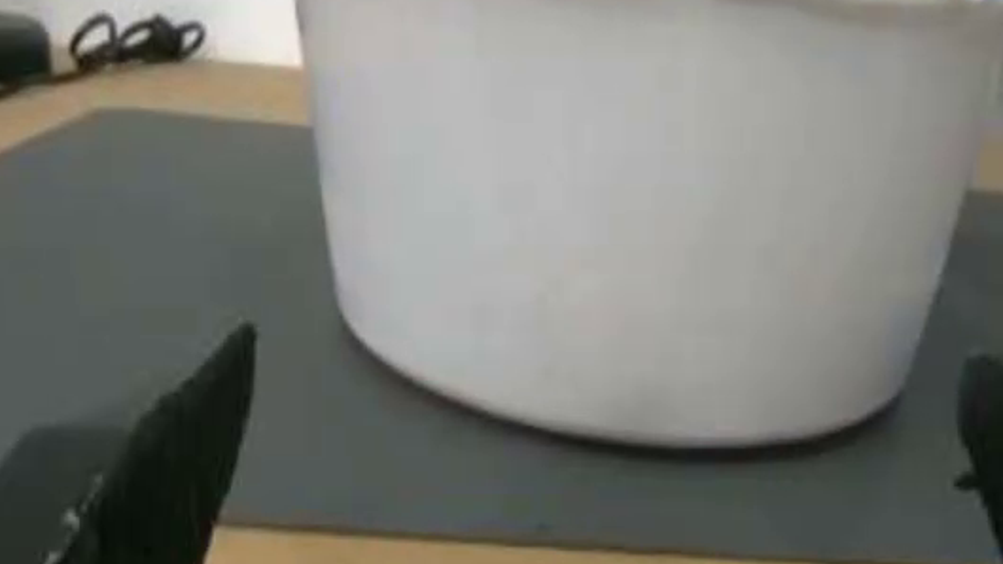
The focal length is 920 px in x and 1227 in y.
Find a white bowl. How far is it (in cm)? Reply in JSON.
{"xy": [644, 188], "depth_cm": 21.7}
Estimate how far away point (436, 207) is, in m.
0.23
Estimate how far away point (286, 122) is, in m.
0.58
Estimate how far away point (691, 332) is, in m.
0.23
